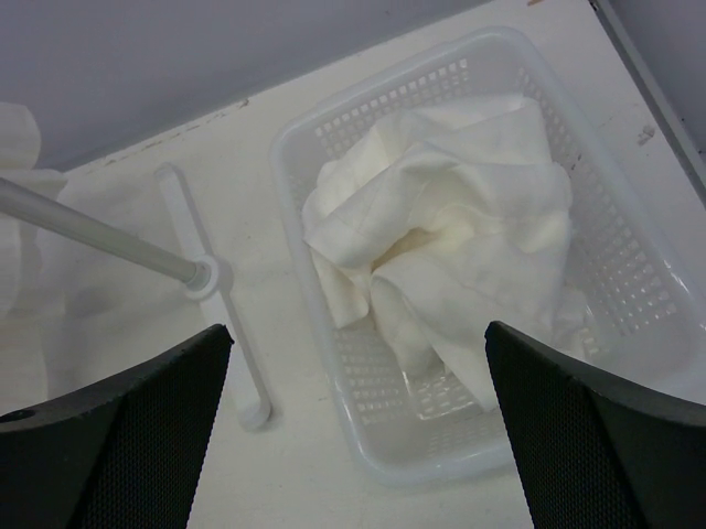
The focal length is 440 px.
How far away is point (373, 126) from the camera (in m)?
0.409

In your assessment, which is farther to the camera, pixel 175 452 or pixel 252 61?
pixel 252 61

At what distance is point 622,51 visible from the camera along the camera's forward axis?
477 millimetres

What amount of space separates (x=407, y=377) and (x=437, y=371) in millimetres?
29

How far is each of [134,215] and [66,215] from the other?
268 mm

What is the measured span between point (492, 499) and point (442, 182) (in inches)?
10.79

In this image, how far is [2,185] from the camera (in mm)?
302

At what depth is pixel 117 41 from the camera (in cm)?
52.1

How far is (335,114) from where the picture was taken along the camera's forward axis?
427 millimetres

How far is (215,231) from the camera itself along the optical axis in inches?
21.55

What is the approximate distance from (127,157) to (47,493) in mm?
679

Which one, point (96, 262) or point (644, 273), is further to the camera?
point (96, 262)

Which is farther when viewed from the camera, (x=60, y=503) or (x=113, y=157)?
(x=113, y=157)

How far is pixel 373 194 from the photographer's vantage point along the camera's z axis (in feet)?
1.081

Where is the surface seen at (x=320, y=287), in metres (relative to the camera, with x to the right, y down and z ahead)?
(-0.035, 0.013, 0.367)

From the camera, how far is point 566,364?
0.336 feet

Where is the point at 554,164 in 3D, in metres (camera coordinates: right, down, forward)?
(0.149, -0.083, 0.334)

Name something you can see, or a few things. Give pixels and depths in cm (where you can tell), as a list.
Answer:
- clear plastic basket (623, 259)
- skirt (441, 237): 36.8 cm
